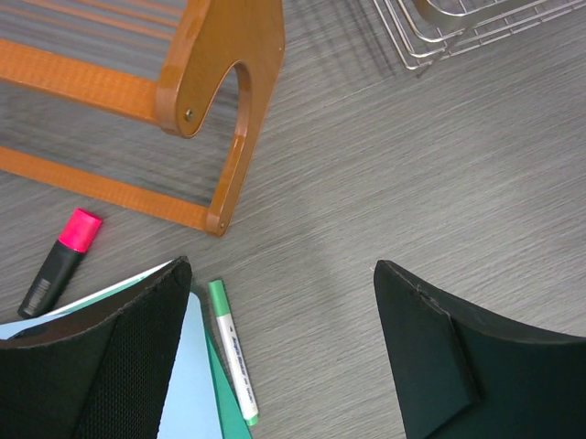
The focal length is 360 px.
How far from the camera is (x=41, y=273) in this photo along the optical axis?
0.308 m

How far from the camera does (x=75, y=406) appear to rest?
0.067 m

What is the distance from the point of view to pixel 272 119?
33.6 cm

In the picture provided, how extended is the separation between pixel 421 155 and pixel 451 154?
0.027 meters

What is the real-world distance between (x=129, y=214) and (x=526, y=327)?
1.055 ft

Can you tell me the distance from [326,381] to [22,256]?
29.5cm

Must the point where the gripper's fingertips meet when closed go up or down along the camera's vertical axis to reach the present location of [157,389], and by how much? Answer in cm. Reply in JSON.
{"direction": "down", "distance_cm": 3.4}

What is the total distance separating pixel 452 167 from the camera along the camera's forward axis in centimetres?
32.4

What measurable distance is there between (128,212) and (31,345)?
0.288 meters

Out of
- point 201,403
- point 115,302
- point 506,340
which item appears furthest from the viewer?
point 201,403

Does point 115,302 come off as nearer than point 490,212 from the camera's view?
Yes

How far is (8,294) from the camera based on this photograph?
32.1cm

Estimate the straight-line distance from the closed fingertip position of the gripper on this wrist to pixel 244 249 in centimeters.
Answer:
17.5

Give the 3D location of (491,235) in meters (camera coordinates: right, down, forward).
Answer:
(0.174, 0.012, 0.314)

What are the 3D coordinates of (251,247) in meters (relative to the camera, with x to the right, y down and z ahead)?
(-0.038, 0.023, 0.320)

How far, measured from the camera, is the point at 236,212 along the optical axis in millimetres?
325

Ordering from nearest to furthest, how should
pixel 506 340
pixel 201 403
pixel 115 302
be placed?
pixel 506 340, pixel 115 302, pixel 201 403

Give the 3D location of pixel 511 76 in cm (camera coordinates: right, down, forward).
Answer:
(20.4, -13.6, 33.4)

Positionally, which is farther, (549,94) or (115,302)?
(549,94)

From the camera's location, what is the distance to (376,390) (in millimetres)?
300

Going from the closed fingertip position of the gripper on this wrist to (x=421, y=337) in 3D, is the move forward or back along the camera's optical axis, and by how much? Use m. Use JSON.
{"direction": "back", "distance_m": 0.050}

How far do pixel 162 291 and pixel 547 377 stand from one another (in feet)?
0.328

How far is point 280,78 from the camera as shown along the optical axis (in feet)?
1.119

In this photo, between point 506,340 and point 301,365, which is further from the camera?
point 301,365

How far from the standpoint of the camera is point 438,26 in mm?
238

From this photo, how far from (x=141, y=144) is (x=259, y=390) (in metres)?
0.245

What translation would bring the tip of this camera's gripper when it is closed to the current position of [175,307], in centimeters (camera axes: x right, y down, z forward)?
(-3.8, 1.2, -2.3)
